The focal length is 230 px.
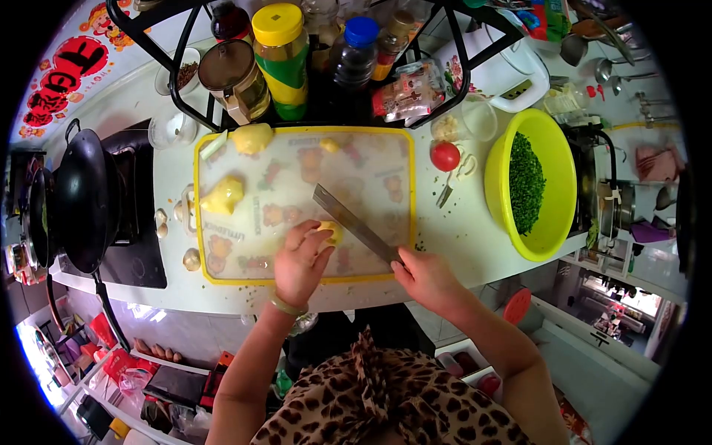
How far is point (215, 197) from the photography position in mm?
343

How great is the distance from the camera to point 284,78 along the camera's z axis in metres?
0.237

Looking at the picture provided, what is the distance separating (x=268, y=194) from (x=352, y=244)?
0.183 metres

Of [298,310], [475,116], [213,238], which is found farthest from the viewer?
[475,116]

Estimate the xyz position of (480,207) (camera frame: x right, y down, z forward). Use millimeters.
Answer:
(318, -32, 474)

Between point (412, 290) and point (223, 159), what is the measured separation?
39.9 cm

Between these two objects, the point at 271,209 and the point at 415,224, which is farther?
the point at 415,224

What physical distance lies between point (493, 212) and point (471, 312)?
1.008 ft

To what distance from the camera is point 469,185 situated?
1.510 feet

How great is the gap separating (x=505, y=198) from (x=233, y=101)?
47.6 centimetres

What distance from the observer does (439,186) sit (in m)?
0.458

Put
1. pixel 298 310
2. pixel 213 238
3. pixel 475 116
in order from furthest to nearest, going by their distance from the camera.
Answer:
pixel 475 116, pixel 213 238, pixel 298 310

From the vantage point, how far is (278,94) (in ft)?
0.893

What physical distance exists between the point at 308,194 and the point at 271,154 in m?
0.102

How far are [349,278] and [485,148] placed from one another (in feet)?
1.435

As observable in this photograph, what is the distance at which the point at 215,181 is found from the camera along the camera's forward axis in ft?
1.220

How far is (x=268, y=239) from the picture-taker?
0.410 m

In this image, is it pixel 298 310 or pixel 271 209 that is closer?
pixel 298 310

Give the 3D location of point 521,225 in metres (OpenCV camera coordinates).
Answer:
(0.457, 0.010, 0.465)

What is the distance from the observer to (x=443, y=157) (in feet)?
1.362

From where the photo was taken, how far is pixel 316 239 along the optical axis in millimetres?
338

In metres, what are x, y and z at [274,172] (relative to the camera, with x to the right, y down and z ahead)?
(-0.131, -0.089, 0.394)
